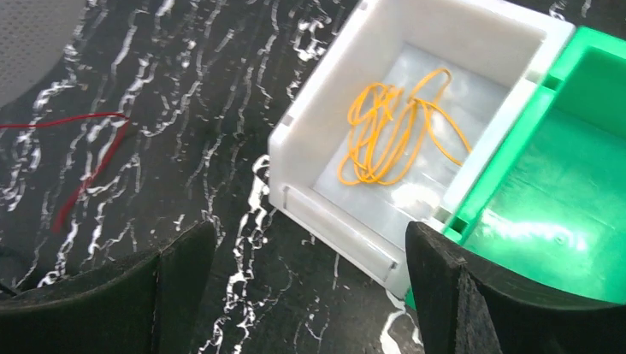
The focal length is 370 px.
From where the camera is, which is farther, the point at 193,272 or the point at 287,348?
the point at 287,348

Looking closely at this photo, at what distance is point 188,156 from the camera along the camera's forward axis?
1.186 feet

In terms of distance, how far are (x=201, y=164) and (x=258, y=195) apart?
70mm

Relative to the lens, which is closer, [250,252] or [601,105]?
[601,105]

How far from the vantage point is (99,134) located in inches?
16.17

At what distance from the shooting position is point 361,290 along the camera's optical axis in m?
0.277

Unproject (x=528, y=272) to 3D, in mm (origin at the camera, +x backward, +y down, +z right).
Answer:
(-238, 64, 144)

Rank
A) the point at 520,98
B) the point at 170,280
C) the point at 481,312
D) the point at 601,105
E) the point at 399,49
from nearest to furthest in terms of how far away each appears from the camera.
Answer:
the point at 481,312, the point at 170,280, the point at 520,98, the point at 601,105, the point at 399,49

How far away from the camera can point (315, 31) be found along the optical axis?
0.342m

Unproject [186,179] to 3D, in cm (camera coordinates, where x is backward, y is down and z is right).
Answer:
(-35.6, 0.2, -12.0)

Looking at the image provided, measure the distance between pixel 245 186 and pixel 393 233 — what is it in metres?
0.138

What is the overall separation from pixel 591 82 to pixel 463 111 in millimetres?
84

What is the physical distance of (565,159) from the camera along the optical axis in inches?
9.65

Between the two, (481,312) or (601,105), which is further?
(601,105)

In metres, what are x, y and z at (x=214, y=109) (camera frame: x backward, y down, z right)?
(-0.363, -0.065, -0.095)

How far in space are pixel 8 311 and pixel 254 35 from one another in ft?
1.146

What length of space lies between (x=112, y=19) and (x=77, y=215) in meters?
0.231

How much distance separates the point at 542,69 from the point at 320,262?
19.8cm

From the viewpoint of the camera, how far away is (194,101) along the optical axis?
374mm

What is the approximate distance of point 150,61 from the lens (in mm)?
408

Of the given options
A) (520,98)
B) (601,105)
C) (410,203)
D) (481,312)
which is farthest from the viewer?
(410,203)

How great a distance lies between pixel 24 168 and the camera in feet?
1.452

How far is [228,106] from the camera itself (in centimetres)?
35.8
